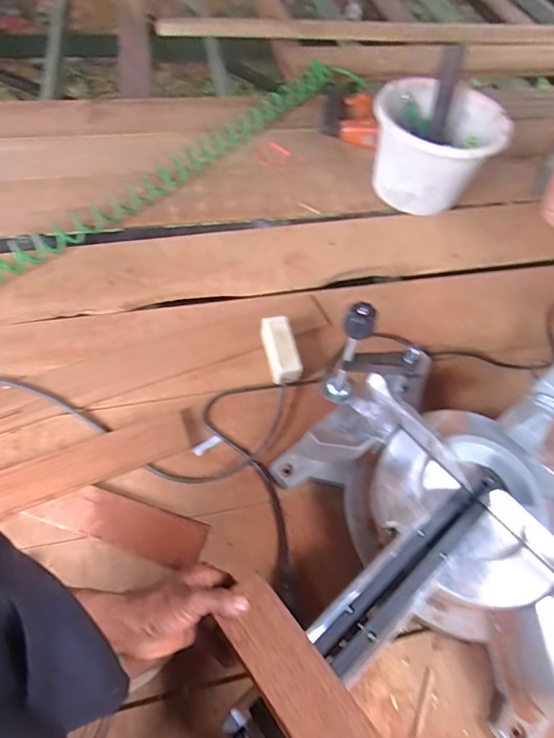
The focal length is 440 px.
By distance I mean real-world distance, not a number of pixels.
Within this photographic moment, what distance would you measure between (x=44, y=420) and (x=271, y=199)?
66.5 centimetres

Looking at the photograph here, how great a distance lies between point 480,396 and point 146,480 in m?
0.57

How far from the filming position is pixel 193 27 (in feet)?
4.64

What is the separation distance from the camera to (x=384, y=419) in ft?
2.08

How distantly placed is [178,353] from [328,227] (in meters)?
0.43

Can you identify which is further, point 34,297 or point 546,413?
point 34,297

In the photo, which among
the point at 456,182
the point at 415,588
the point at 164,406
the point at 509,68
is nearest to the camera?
the point at 415,588

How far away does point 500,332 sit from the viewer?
845 millimetres

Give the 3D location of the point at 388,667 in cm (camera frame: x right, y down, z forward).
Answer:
(13.6, 36.4, 53.5)

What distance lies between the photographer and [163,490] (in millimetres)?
633

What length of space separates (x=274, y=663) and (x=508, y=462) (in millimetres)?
391

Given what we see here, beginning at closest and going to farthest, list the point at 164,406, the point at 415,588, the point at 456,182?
the point at 415,588, the point at 164,406, the point at 456,182

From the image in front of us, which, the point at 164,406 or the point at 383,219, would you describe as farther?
the point at 383,219

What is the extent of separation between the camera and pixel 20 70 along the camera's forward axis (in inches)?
72.49

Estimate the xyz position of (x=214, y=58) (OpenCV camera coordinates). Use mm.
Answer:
(-221, -1103, 1557)

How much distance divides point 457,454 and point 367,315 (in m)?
0.27

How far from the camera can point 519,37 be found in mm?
1482

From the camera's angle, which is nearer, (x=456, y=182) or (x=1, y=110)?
(x=456, y=182)

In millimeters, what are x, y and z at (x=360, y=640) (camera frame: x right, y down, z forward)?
(92, 302, 487)

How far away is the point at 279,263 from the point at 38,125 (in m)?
0.78

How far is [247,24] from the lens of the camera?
1.38m

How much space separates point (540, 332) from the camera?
84.7 centimetres

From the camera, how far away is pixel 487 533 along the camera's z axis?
0.56 meters
